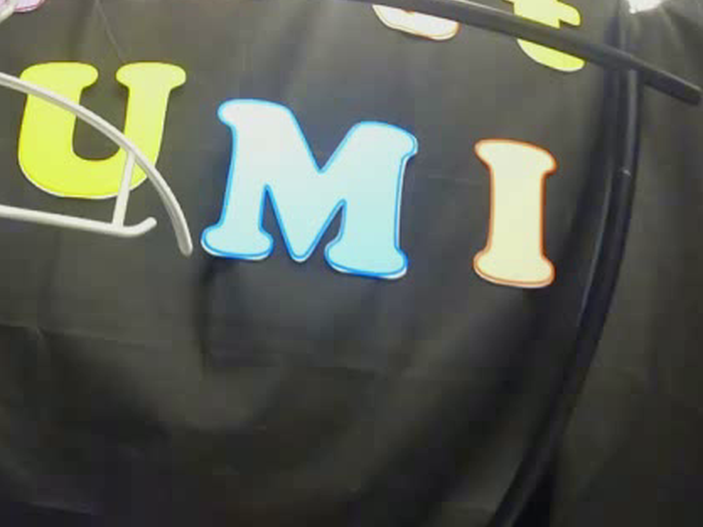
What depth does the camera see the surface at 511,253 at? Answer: Roughly 110.0 centimetres
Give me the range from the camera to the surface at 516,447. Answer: Roughly 110.3 centimetres
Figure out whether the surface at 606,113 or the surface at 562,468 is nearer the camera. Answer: The surface at 562,468
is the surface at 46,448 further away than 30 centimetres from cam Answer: Yep
